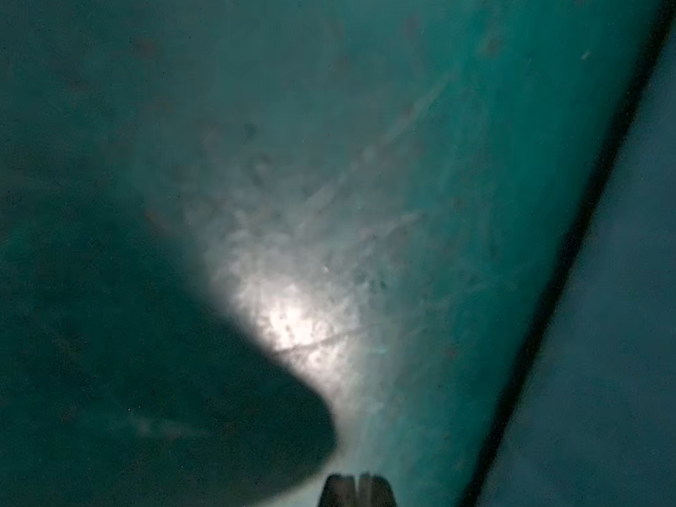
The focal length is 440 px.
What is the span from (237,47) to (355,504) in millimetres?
75

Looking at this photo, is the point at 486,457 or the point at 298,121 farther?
the point at 486,457

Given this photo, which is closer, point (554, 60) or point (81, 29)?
point (81, 29)

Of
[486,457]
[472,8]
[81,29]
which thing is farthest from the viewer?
[486,457]

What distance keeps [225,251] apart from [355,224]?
0.93 inches

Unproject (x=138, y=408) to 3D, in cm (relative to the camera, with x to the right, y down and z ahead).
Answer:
(-3.2, 2.4, 7.3)

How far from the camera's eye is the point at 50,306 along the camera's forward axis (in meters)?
0.063

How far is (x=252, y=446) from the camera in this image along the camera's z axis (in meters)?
0.087

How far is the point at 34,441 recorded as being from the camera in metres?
0.067

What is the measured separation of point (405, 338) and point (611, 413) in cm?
4.8

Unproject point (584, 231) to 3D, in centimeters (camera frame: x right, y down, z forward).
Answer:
(6.7, -0.6, 11.7)

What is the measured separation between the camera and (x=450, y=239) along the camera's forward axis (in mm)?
94

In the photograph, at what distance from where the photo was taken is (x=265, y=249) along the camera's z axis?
7.5 cm

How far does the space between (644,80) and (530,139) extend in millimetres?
42

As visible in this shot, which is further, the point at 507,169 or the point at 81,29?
the point at 507,169

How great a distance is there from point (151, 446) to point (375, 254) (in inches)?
1.98

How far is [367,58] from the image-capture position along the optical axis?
7.2cm

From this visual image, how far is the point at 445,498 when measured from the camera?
0.413ft

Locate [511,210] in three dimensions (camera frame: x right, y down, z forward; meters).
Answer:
(0.040, -0.009, 0.100)

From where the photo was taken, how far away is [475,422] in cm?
12.1

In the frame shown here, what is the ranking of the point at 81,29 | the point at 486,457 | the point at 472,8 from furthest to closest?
the point at 486,457
the point at 472,8
the point at 81,29

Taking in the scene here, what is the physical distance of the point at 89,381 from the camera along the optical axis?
6.8 cm

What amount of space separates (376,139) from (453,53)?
2.1 centimetres
